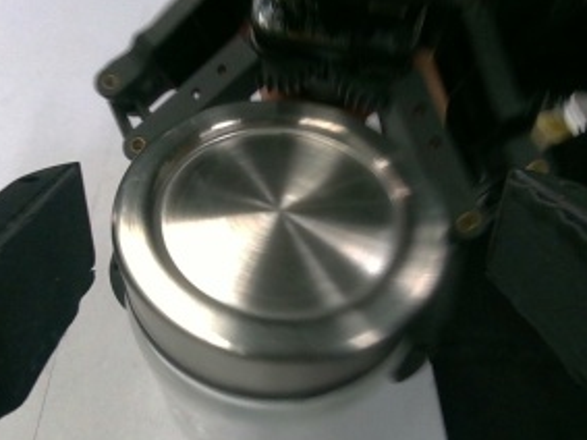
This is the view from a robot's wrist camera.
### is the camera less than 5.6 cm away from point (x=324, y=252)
No

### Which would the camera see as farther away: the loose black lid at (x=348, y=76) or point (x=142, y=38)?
No loose black lid in view, so I can't say.

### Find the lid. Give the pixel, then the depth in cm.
(x=281, y=229), 9.9 cm

